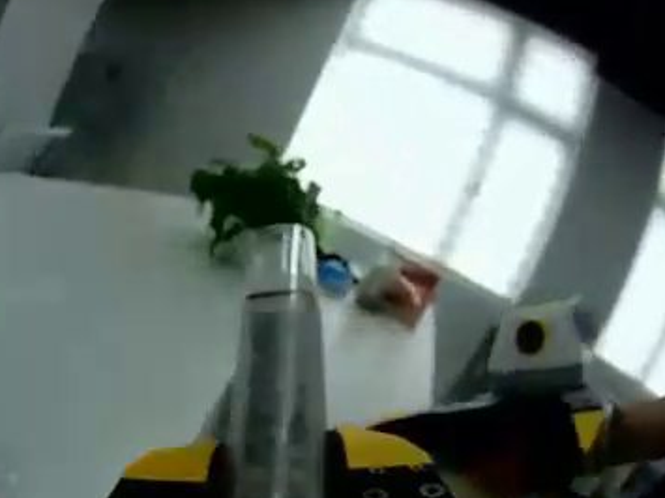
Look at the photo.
- What's the camera depth reading for the spot at <14, 90>? In feet, please. Format: JSON
- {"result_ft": 6.3}
- So how far away from us is the spot at <272, 6> in this picture? In feet, please. Format: JSON
- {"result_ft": 8.4}
- At what distance from the camera does the spot at <274, 384> appear? In feet, please. Format: JSON
- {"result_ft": 0.4}
- Taking the spot at <409, 307> as the reference, how far behind it is the spot at <396, 10> in depth? In feet, please. Format: JSON
- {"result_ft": 3.0}
